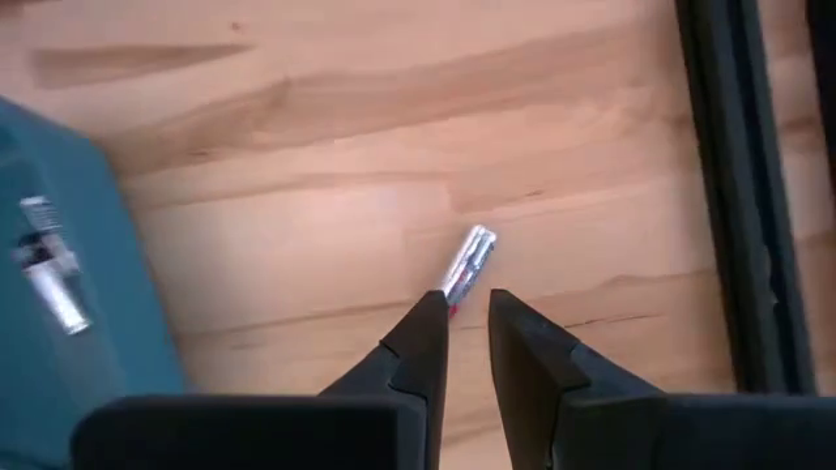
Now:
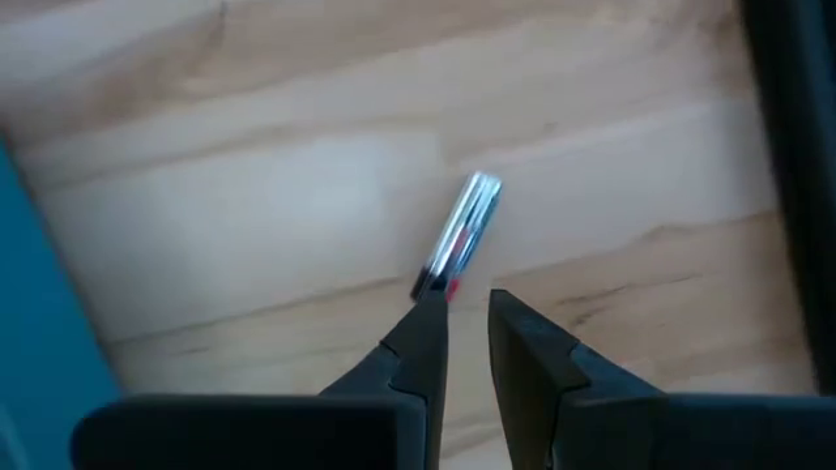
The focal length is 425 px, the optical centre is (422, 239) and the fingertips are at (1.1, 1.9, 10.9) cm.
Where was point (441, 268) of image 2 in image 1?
[445, 296]
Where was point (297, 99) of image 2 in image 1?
[339, 154]
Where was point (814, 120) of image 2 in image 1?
[741, 203]
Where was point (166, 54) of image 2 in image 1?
[241, 112]
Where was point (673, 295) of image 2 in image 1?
[628, 330]
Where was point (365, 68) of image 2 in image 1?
[394, 134]
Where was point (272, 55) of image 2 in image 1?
[322, 119]
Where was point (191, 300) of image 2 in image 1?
[245, 306]
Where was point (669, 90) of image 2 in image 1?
[637, 169]
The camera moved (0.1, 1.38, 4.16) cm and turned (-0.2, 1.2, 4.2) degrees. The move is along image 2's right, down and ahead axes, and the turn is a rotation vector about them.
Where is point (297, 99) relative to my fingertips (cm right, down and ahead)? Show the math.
In image 1: (339, 154)
Lens distortion: small
Corrected for the turn = (339, 154) rotated by (0.2, -1.2, -4.2) degrees = (324, 159)
Disparity in y = 159 - 99 = 60 px
Pixels from centre = 159 - 239 = -80 px
Depth = (focal length * move down - pixels from centre * move ahead) / disparity = (425 * 1.38 - (-80) * 4.16) / 60 = (586.5 - (-332.8)) / 60 = 919.3 / 60 = 15.3 cm
Right of the camera = (x - centre x) * depth / focal length = (297 - 422) * 15.3 / 425 = -4.5 cm
Down from the camera = (y - centre y) * depth / focal length = (99 - 239) * 15.3 / 425 = -5.0 cm
From the fingertips = (right, down, depth) - fingertips = (-4.5, -5.0, 15.3) - (1.1, 1.9, 10.9) = (-5.6, -6.9, 4.4) cm
Would closing now pinch that exact spot? no
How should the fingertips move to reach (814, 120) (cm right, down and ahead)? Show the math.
In image 1: (741, 203)
Lens distortion: small
Corrected for the turn = (741, 203) rotated by (0.2, -1.2, -4.2) degrees = (724, 179)
Disparity in x = 724 - 814 = -90 px
Pixels from centre = 724 - 422 = 302 px
Depth = (focal length * move right - pixels from centre * move ahead) / disparity = (425 * 0.1 - 302 * 4.16) / (-90) = (42.5 - 1256.32) / (-90) = -1213.82 / (-90) = 13.5 cm
Right of the camera ≈ 12.6 cm
Down from the camera ≈ -3.9 cm
From the fingertips = (right, down, depth) - fingertips = (12.6, -3.9, 13.5) - (1.1, 1.9, 10.9) = (11.5, -5.8, 2.6) cm
Would closing now pinch that exact spot? no
